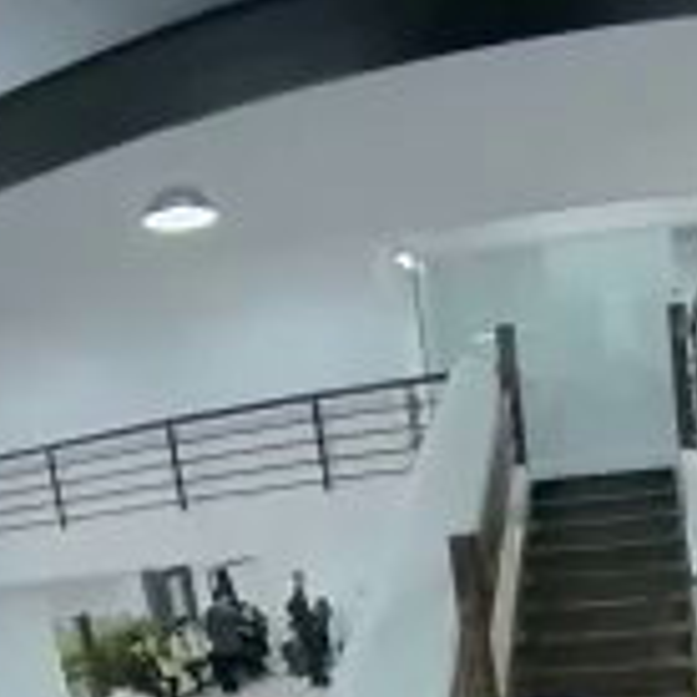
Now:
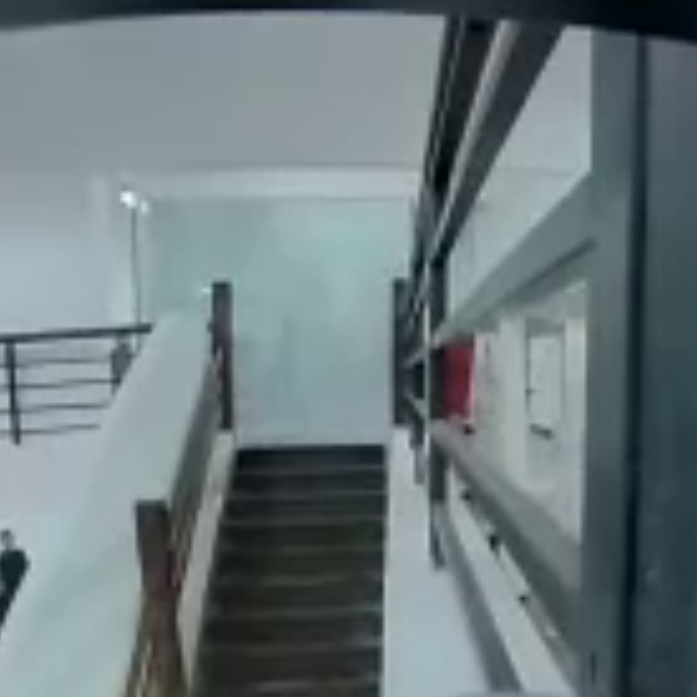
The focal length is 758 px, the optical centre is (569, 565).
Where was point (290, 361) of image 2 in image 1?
[572, 395]
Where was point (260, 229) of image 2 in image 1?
[529, 273]
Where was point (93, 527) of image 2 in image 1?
[410, 562]
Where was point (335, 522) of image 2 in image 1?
[633, 545]
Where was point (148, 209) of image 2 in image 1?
[425, 267]
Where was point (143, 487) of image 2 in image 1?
[455, 522]
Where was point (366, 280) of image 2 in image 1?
[637, 311]
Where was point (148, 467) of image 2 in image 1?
[458, 504]
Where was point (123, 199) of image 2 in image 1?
[401, 261]
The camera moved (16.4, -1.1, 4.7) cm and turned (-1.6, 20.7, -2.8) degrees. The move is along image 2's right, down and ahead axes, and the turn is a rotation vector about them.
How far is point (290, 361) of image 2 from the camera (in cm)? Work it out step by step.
Match in image 1: (572, 395)
Lens distortion: too large to triangulate
Estimated depth ≈ 726.3 cm
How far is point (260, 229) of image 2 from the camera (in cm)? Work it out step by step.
Match in image 1: (529, 273)
Lens distortion: too large to triangulate
Estimated depth ≈ 702.3 cm
